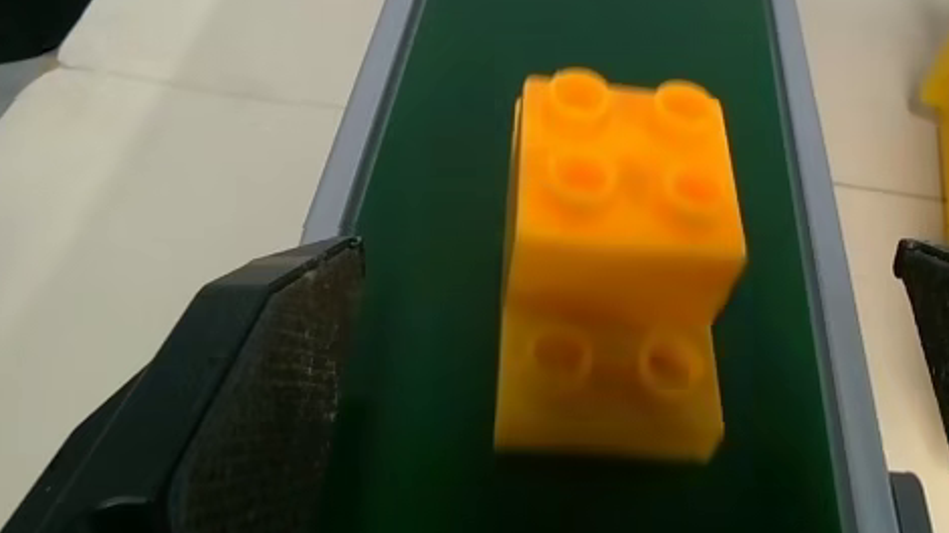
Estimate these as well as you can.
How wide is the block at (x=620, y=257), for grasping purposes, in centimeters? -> 2.8 centimeters
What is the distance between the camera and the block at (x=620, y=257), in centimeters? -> 9.8 centimeters
